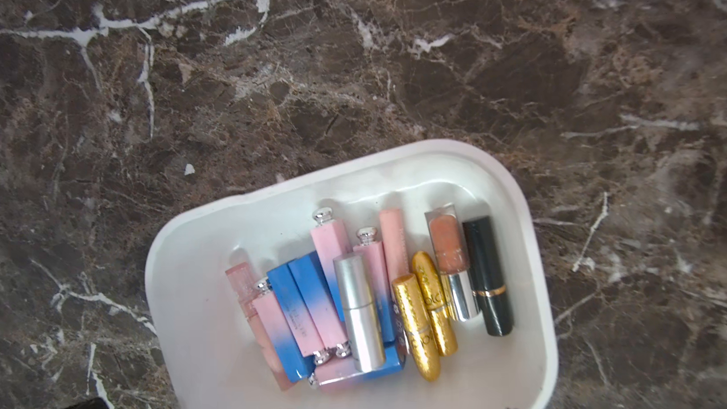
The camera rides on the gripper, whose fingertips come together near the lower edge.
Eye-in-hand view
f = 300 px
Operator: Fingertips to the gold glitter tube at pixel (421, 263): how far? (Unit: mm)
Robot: 126 millimeters.
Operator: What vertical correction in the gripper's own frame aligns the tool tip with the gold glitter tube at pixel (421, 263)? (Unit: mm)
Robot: Down: 31 millimeters.
